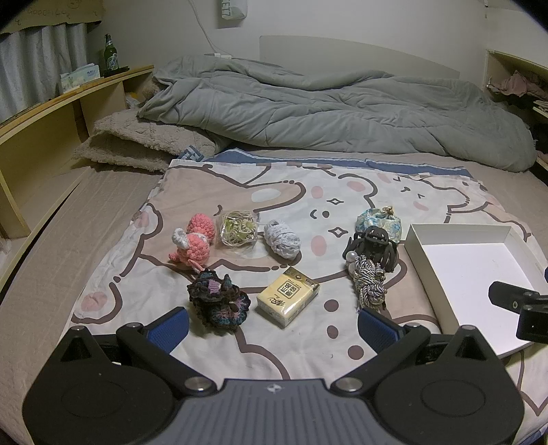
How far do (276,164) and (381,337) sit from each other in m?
0.60

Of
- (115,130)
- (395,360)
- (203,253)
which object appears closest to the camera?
(395,360)

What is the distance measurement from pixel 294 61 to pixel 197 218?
1.08m

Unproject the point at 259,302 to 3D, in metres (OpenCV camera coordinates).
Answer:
(-0.020, 0.072, 0.347)

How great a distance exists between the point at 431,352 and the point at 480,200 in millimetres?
743

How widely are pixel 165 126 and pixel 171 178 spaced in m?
0.23

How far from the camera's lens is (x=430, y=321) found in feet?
1.04

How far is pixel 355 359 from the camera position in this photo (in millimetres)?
291

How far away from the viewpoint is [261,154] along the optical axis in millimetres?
782

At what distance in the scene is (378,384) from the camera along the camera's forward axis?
0.06 meters

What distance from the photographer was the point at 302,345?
312mm

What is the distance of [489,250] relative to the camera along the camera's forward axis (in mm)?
420

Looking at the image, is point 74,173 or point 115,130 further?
point 74,173

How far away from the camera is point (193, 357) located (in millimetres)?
296

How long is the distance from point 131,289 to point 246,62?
3.445 ft

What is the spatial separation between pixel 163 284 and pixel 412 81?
4.327 ft

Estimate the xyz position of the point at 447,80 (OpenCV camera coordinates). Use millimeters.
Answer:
(882, -866, 857)

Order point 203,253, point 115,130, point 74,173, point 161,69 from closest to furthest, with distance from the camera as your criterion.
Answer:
1. point 203,253
2. point 115,130
3. point 74,173
4. point 161,69

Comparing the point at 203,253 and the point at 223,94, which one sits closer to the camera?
the point at 203,253

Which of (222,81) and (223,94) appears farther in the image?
(222,81)

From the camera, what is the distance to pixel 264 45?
96.2 cm

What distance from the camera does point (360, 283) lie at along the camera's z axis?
35.6 centimetres

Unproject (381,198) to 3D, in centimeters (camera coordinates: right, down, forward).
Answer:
(25.3, -12.2, 55.9)
